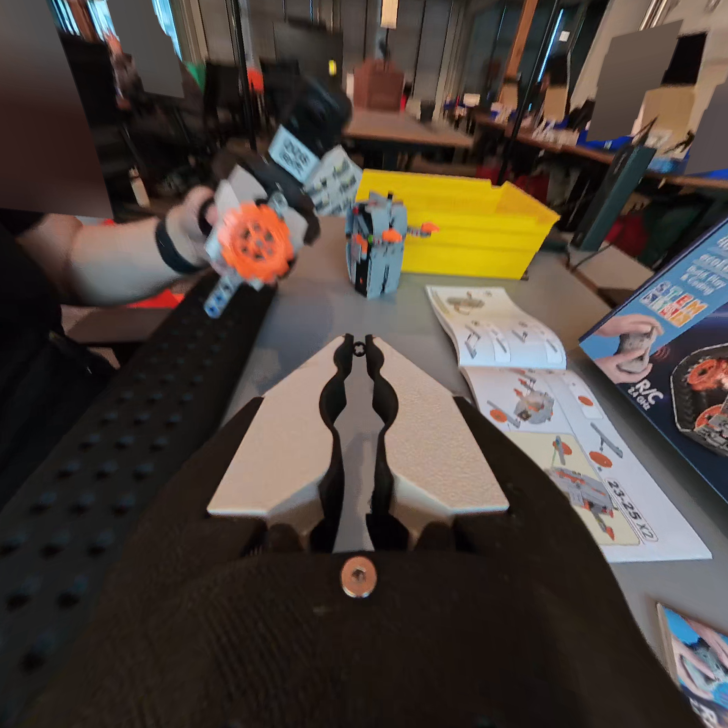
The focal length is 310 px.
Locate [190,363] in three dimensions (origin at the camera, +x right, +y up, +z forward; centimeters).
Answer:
(-15.9, 0.1, 27.9)

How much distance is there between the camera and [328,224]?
64.2 cm

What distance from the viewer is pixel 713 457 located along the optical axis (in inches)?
8.85

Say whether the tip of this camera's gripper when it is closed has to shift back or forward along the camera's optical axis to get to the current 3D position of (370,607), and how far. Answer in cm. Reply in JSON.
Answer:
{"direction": "back", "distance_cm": 10.6}

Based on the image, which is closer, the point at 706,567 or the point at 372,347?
the point at 372,347

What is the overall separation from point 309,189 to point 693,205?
7.467 feet

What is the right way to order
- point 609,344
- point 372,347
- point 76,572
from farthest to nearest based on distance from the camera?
point 609,344 → point 76,572 → point 372,347

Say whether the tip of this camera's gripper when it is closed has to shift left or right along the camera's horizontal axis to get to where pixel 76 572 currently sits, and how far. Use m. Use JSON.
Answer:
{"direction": "left", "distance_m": 0.148}

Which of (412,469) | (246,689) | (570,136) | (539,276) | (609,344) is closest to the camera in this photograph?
(246,689)

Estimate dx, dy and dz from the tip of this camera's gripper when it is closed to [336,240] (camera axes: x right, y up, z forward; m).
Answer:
(-0.050, 0.220, 0.424)

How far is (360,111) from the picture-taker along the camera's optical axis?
2.133m

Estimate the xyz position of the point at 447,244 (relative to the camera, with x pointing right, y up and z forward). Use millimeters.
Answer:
(128, 181, 464)

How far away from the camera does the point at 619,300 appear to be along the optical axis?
1.572 feet

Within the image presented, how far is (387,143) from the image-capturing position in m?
1.455

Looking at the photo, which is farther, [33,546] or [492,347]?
[492,347]

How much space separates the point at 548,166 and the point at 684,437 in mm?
4076

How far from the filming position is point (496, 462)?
7.4 centimetres

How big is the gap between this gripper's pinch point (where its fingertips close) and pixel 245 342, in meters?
0.205

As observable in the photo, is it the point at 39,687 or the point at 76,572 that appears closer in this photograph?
the point at 39,687

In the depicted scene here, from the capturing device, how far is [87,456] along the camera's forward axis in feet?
0.673

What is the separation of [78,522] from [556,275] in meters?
0.666

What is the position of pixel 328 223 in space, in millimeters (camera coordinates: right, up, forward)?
(-75, 295, 642)

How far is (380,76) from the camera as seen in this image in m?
2.192

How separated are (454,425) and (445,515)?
27 millimetres

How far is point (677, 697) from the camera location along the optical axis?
4.2cm

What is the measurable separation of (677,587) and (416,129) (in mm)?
1927

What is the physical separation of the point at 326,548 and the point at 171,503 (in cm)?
15.7
